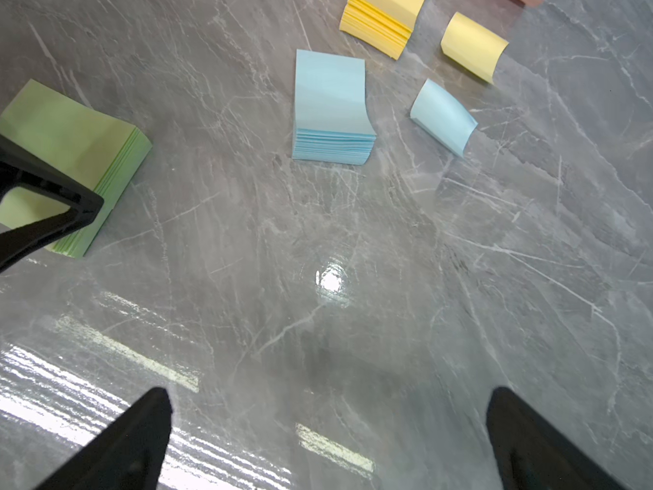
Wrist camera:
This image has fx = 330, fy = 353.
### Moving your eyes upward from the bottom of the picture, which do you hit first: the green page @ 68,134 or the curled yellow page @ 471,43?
The green page

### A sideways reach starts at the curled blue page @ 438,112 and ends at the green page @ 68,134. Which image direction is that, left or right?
Left

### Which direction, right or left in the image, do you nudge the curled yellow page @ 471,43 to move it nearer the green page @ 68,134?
Left

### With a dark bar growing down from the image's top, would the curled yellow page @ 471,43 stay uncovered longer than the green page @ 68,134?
No

